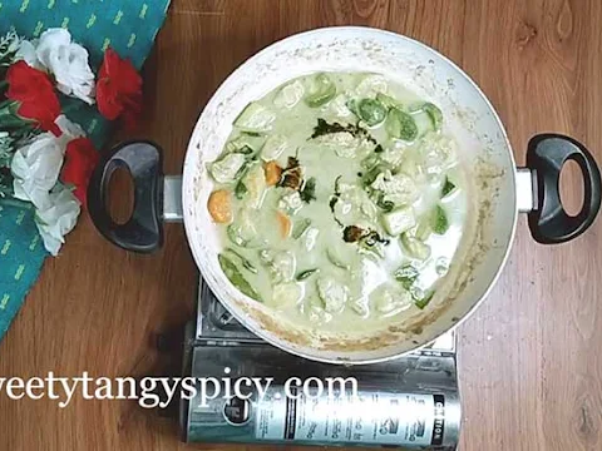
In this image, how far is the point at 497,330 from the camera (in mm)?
937

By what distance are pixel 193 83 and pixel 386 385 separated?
1.10 feet

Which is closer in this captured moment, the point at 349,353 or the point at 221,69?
the point at 349,353

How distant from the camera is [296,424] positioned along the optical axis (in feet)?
2.79

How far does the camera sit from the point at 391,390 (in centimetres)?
85

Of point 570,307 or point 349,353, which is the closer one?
point 349,353

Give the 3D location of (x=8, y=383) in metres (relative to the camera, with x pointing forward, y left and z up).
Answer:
(0.92, 0.27, -0.14)

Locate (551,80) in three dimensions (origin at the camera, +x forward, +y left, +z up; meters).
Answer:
(0.97, -0.24, 0.14)

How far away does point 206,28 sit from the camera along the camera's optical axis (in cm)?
97

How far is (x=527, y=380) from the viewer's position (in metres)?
0.93

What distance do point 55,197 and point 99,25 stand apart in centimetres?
18

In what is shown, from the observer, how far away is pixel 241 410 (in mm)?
850

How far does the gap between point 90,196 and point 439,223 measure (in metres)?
0.29

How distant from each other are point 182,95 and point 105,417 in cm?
31

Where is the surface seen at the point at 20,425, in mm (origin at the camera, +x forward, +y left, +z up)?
(917, 253, -181)

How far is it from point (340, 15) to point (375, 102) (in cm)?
16

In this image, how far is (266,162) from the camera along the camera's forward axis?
837mm

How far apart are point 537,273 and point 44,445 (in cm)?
48

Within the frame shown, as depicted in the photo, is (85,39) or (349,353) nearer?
(349,353)

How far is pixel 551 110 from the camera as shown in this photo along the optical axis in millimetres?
969

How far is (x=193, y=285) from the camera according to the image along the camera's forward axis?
0.93 meters
